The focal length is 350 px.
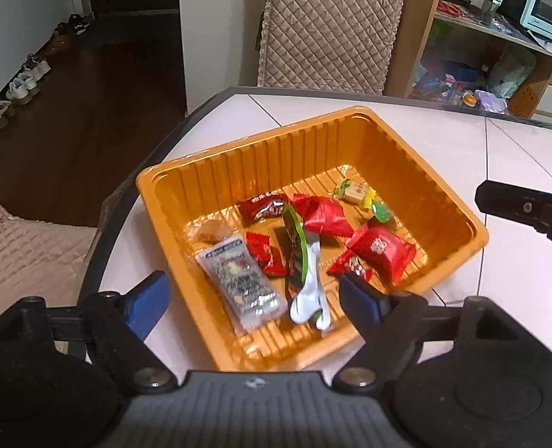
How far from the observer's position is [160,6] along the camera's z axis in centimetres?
230.8

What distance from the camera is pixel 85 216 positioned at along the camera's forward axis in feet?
3.96

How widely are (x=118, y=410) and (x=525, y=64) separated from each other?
1.48 metres

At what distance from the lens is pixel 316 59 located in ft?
3.38

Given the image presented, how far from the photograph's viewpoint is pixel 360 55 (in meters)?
1.01

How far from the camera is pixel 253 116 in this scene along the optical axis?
1.546ft

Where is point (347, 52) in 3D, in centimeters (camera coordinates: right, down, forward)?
(23.9, -54.7, 101.1)

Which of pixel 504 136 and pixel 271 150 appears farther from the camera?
pixel 504 136

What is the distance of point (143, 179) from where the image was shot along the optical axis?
29.6 cm

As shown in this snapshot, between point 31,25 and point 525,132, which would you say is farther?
point 31,25

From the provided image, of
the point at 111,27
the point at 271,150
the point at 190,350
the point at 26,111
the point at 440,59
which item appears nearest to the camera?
the point at 190,350

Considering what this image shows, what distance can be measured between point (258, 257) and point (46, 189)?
4.457 feet

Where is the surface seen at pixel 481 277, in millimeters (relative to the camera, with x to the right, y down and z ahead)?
(234, 66, 347)

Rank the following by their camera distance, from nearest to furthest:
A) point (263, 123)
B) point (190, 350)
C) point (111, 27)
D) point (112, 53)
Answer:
point (190, 350) < point (263, 123) < point (112, 53) < point (111, 27)

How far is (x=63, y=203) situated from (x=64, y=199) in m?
0.02

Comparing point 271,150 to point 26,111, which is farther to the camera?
point 26,111

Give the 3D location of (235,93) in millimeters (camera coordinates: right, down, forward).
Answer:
(-60, -197, 500)

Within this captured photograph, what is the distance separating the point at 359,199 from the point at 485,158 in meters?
0.27

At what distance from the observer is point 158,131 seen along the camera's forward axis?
151.1cm

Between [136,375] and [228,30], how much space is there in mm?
1376

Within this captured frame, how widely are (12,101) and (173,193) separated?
6.770ft

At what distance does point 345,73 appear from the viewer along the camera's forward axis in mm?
1068

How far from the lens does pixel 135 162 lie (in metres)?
1.39
